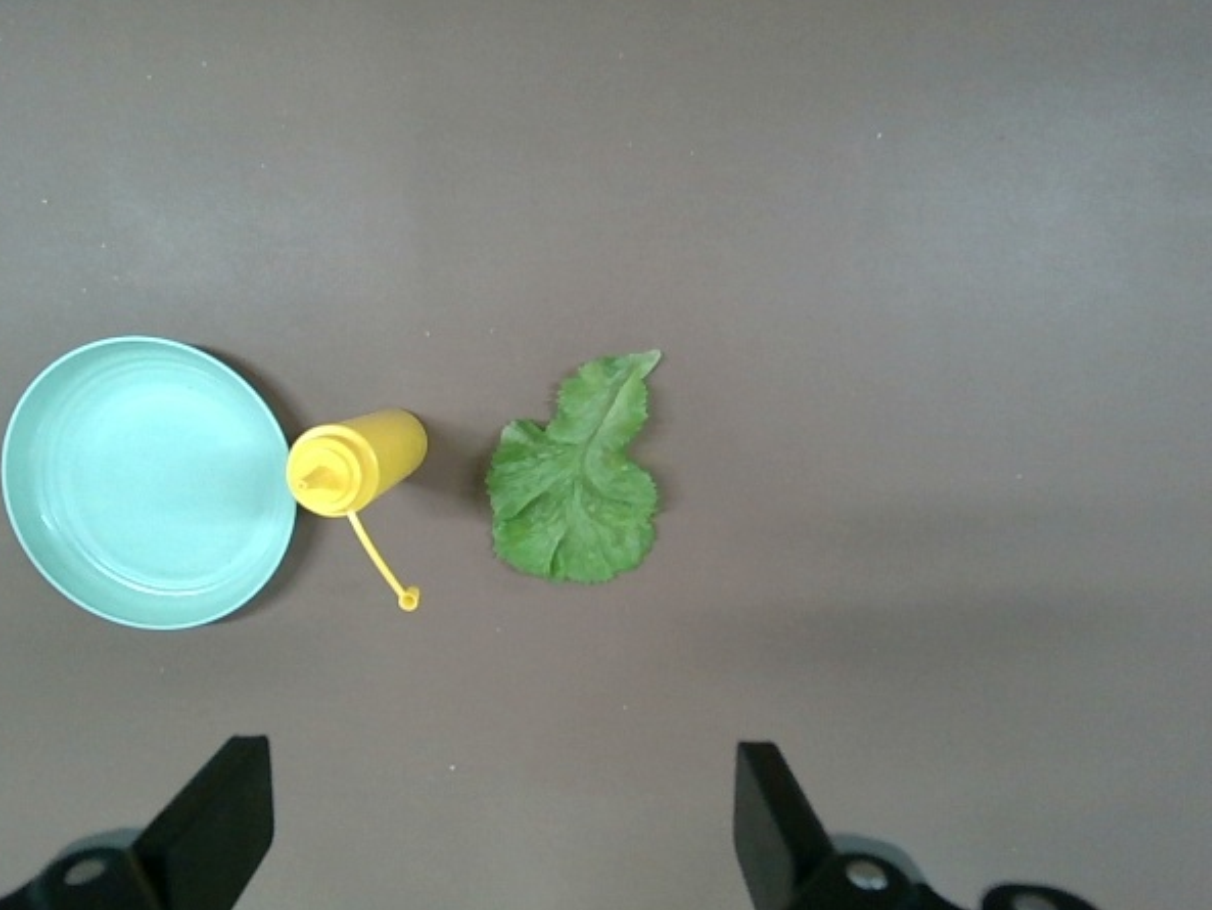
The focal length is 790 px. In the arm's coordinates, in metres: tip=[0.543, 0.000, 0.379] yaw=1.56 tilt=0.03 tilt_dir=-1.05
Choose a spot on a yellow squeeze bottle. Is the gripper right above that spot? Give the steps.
Yellow squeeze bottle: at (346, 463)
Going straight down, the gripper lands at: (558, 486)
Offset right in the picture ≈ -0.099 m
Offset up in the picture ≈ 0.035 m
Picture right, in the arm's axes = (cos(yaw), sin(yaw)) = (cos(1.56), sin(1.56)) = (0.011, 1.000)
Picture up, in the arm's axes = (-sin(yaw), cos(yaw)) = (-1.000, 0.011)
Move = offset right · picture right + offset up · picture up = -0.099 · (0.011, 1.000) + 0.035 · (-1.000, 0.011) = (-0.036, -0.099) m
Goal = tip + move = (0.543, 0.000) + (-0.036, -0.099) = (0.507, -0.099) m
Length of the move = √((-0.036)² + (-0.099)²) = 0.105 m
Lined up (within 0.02 m)? 0.105 ≥ 0.02, so no
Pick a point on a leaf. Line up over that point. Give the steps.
Leaf: at (573, 504)
Going straight down, the gripper lands at: (558, 486)
Offset right in the picture ≈ 0.010 m
Offset up in the picture ≈ -0.013 m
Picture right, in the arm's axes = (cos(yaw), sin(yaw)) = (cos(1.56), sin(1.56)) = (0.011, 1.000)
Picture up, in the arm's axes = (-sin(yaw), cos(yaw)) = (-1.000, 0.011)
Move = offset right · picture right + offset up · picture up = 0.010 · (0.011, 1.000) + (-0.013) · (-1.000, 0.011) = (0.013, 0.010) m
Goal = tip + move = (0.543, 0.000) + (0.013, 0.010) = (0.556, 0.010) m
Length of the move = √(0.013² + 0.010²) = 0.016 m
Lined up before moving (within 0.02 m)? 0.016 < 0.02, so yes
